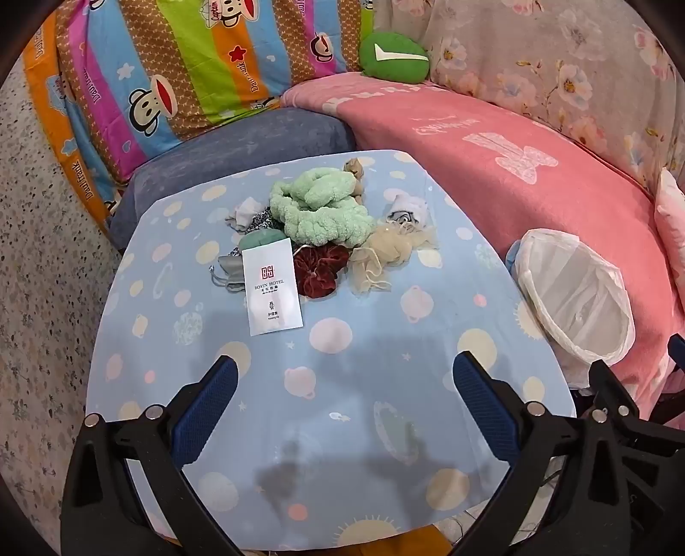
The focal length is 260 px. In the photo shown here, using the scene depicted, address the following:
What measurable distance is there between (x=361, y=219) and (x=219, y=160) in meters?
0.53

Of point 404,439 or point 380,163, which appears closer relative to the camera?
point 404,439

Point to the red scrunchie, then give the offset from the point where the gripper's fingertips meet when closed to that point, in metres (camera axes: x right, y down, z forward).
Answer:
(319, 272), offset (-0.027, -0.041, 0.177)

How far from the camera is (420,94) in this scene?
2.684 ft

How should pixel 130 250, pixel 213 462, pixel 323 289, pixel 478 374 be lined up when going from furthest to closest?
pixel 130 250
pixel 323 289
pixel 213 462
pixel 478 374

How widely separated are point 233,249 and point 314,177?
16.7 centimetres

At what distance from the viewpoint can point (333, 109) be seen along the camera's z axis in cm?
76.2

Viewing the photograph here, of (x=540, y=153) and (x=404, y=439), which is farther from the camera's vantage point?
(x=540, y=153)

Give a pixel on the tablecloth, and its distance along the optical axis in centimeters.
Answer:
[326, 385], 25.7 centimeters

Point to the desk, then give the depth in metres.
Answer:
(326, 342), 0.288 metres

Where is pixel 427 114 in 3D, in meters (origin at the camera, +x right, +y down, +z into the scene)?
(0.252, -0.489, 0.652)

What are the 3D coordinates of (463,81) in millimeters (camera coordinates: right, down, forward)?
(558, -914, 875)

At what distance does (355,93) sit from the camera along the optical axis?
812mm

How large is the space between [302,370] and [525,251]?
1.170 feet

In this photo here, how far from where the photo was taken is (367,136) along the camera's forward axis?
70.7cm

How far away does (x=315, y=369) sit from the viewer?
269 millimetres

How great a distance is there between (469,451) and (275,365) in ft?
0.75

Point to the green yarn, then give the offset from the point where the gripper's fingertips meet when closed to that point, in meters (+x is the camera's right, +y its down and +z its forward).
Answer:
[319,208], offset (-0.031, -0.126, 0.207)

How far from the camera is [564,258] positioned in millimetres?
363

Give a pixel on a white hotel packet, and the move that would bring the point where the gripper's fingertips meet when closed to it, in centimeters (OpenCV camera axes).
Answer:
(272, 286), offset (-8.5, -2.4, 18.0)

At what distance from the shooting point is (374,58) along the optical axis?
0.94 metres

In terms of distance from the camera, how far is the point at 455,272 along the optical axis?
1.111 feet
